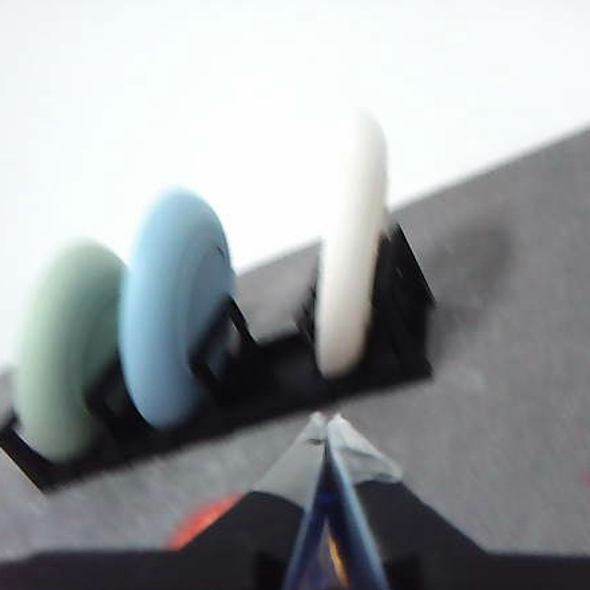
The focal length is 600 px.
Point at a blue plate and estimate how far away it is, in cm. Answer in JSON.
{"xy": [178, 277], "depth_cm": 44.4}
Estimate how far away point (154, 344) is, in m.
0.435
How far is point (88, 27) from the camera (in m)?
0.733
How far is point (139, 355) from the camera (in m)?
0.432
